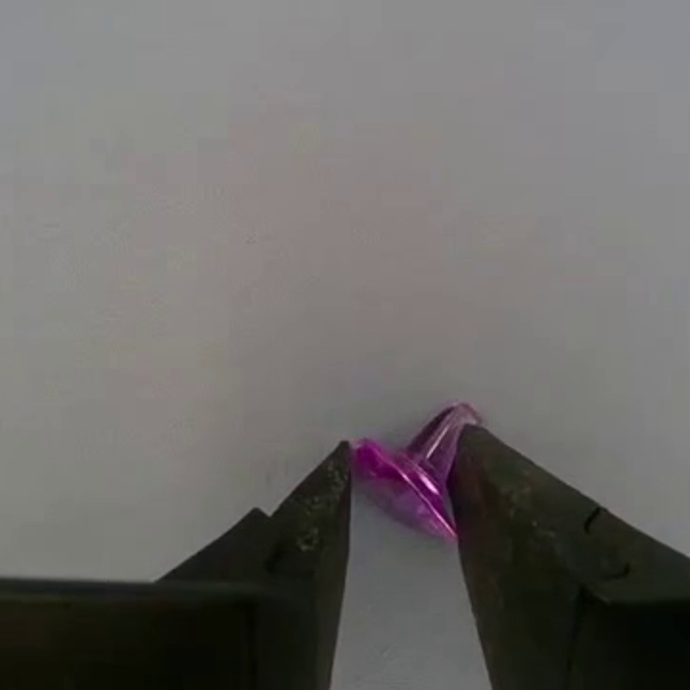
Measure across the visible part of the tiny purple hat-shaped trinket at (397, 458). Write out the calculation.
Actual size ~ 1.5 cm
Endpoints: (354, 449), (450, 470)
Size in pixels = sqrt((450 - 354)**2 + (470 - 449)**2) = 98 px
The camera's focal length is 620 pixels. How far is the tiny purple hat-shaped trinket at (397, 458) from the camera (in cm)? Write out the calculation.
Distance = focal length * actual size / size in pixels = 620 * 1.5 / 98 = 9.5 cm
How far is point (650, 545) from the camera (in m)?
0.065
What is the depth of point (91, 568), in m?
0.097
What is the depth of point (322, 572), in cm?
6.2
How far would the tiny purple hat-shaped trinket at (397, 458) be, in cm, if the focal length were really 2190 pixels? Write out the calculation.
Distance = focal length * actual size / size in pixels = 2190 * 1.5 / 98 = 33.5 cm
